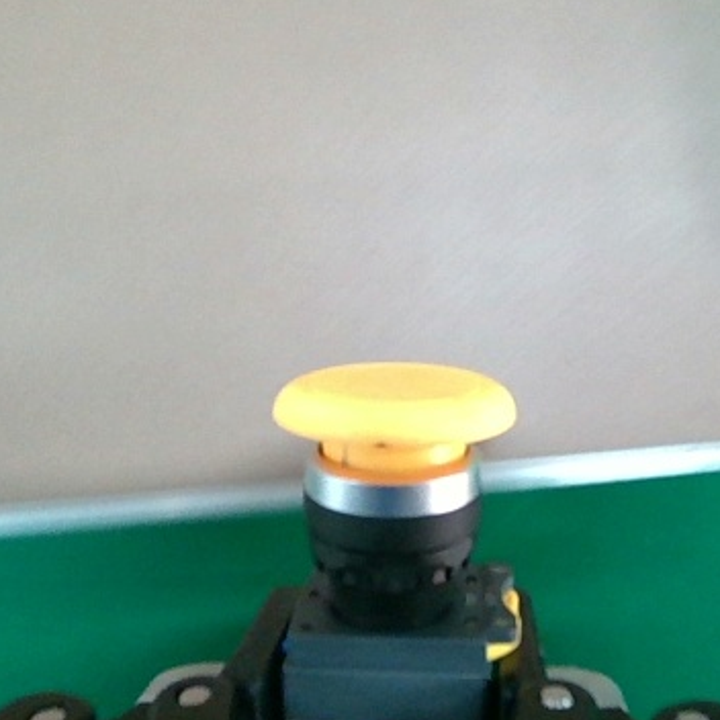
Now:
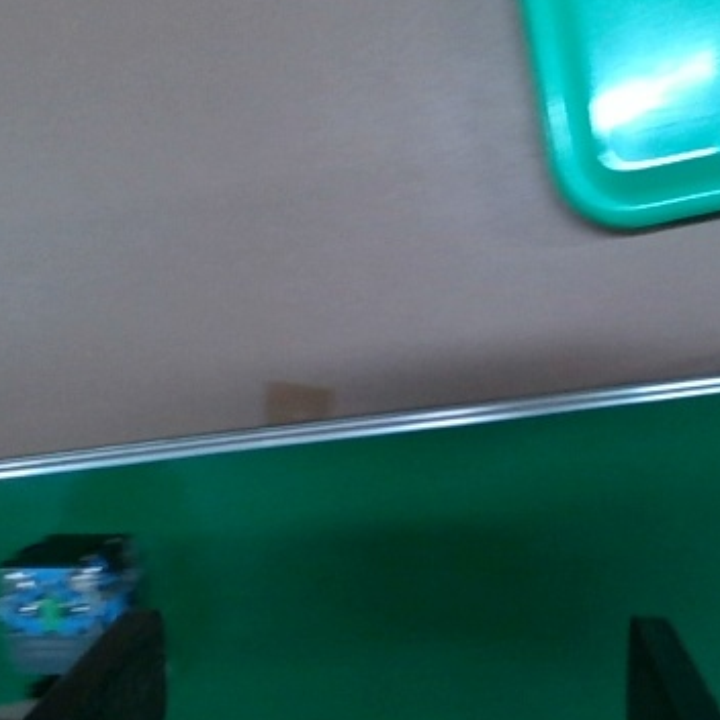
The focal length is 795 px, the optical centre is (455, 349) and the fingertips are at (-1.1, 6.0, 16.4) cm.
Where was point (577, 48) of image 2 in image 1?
out of view
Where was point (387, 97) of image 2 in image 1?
[584, 87]
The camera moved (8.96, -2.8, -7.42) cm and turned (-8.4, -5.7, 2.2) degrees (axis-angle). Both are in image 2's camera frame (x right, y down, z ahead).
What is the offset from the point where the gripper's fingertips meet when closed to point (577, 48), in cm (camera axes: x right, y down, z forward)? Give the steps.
Same point in image 1: out of view, so can't triangulate
Estimated depth ≈ 29.9 cm
Right of the camera = (x − centre x) × depth / focal length = (577 − 455) × 29.9 / 795 = 4.6 cm
Down from the camera = (y − centre y) × depth / focal length = (48 − 349) × 29.9 / 795 = -11.3 cm
Offset = (right, down, depth) − fingertips = (4.6, -11.3, 29.9) − (-1.1, 6.0, 16.4) = (5.7, -17.3, 13.5) cm
Between the fingers? no
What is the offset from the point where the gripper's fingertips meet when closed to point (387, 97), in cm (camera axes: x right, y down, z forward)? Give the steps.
Same point in image 1: (584, 87)
Lens distortion: small
Corrected for the turn = (584, 87) rotated by (8.4, 5.7, -2.2) degrees = (664, -64)
Disparity in x = 664 − 387 = 277 px
Pixels from centre = 664 − 455 = 209 px
Depth = (focal length × move right − pixels from centre × move ahead) / disparity = (795 × 8.96 − 209 × (-7.42)) / 277 = (7123.2 − (-1550.78)) / 277 = 8673.98 / 277 = 31.3 cm
Right of the camera = (x − centre x) × depth / focal length = (387 − 455) × 31.3 / 795 = -2.7 cm
Down from the camera = (y − centre y) × depth / focal length = (97 − 349) × 31.3 / 795 = -9.9 cm
Offset = (right, down, depth) − fingertips = (-2.7, -9.9, 31.3) − (-1.1, 6.0, 16.4) = (-1.6, -15.9, 14.9) cm
Between the fingers? no
